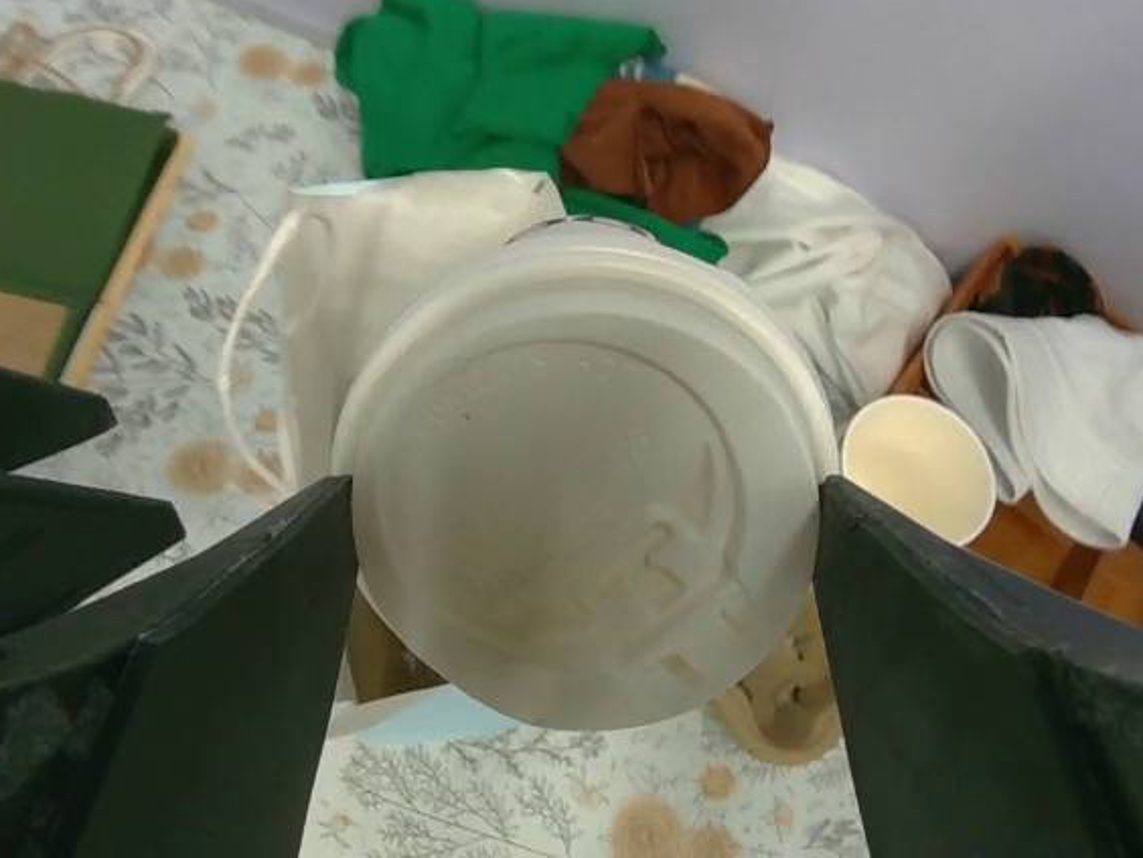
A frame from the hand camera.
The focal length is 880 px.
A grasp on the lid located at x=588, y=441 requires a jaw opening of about 3.3 inches.
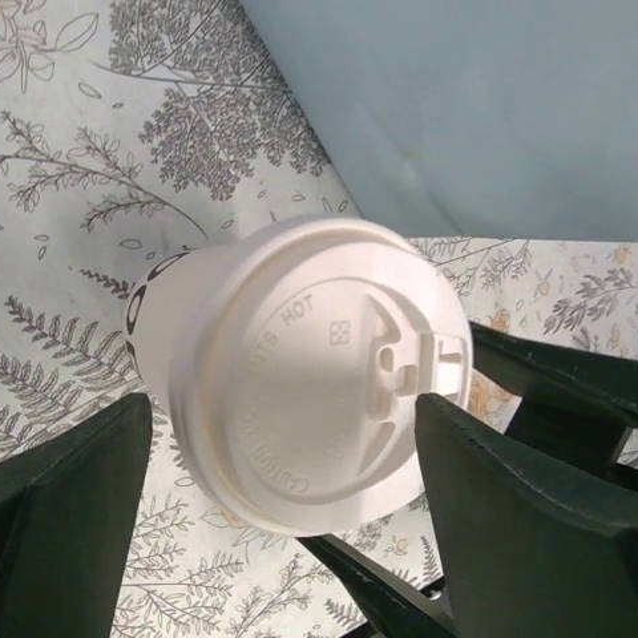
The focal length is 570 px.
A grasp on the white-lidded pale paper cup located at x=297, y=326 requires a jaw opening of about 3.4 inches.
